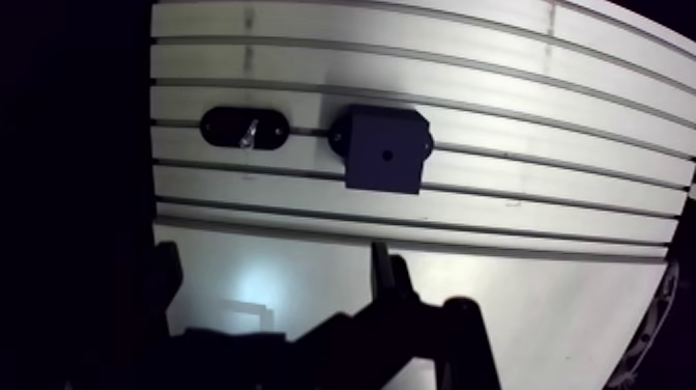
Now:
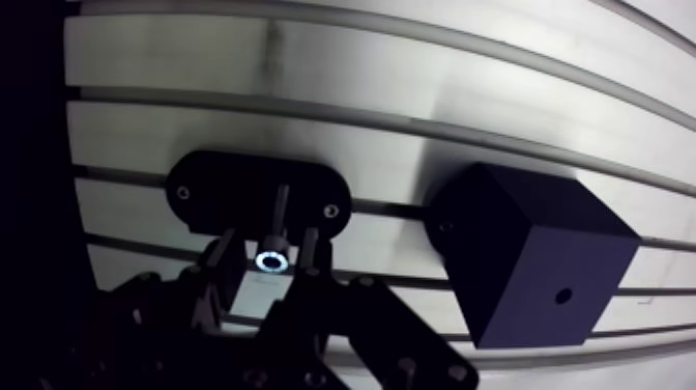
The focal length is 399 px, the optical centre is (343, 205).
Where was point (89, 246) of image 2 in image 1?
[154, 166]
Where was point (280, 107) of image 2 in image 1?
[254, 84]
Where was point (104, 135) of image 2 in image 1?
[168, 102]
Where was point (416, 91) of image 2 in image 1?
[315, 71]
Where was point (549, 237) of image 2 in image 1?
[366, 121]
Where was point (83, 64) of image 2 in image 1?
[159, 67]
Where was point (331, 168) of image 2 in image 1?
[278, 112]
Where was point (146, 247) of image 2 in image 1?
[186, 164]
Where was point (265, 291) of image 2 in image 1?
[250, 185]
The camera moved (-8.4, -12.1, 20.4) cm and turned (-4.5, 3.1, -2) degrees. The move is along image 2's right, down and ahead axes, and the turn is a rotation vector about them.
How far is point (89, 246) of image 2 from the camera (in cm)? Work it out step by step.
Same point in image 1: (154, 166)
Lens distortion: too large to triangulate
Depth ≈ 23.3 cm
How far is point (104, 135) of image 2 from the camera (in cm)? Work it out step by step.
Same point in image 1: (168, 102)
Lens distortion: too large to triangulate
Depth ≈ 19.8 cm
